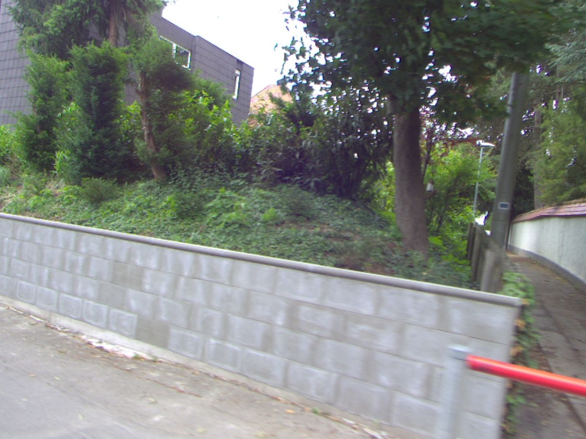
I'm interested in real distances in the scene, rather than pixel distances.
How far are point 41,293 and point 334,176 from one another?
6961 millimetres

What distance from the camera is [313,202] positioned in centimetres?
810

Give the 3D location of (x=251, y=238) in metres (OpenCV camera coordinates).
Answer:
(-0.59, 0.27, 6.95)

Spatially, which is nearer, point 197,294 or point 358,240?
point 197,294

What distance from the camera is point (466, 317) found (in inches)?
129

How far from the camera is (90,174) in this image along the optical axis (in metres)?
10.2

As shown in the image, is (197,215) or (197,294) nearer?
(197,294)

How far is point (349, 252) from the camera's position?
628 centimetres

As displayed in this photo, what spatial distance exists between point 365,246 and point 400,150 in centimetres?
224

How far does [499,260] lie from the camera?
5902 mm

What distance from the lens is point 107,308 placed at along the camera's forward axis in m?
5.46

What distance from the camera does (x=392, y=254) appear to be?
6920 mm

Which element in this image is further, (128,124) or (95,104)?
(128,124)

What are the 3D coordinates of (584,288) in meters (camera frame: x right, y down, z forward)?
(6.46, 1.45, 10.17)

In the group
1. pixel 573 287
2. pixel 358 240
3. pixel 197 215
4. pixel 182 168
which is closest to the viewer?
pixel 358 240

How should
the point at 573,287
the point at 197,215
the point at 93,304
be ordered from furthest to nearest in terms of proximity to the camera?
the point at 573,287
the point at 197,215
the point at 93,304

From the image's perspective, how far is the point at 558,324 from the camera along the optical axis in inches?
281

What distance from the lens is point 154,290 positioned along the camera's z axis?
5003 mm

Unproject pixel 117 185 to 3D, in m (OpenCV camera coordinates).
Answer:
(-3.68, -0.69, 10.28)

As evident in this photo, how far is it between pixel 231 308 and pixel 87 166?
6869 millimetres

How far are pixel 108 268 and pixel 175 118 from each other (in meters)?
4.59

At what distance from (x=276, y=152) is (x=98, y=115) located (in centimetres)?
375

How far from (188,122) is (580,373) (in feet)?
28.5
